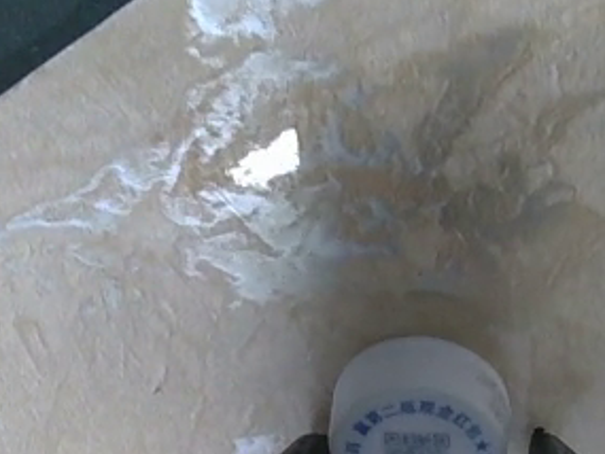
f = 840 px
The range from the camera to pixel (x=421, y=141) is 12 centimeters.
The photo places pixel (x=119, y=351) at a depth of 15 centimeters.
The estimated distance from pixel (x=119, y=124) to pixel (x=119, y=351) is 4 centimeters.
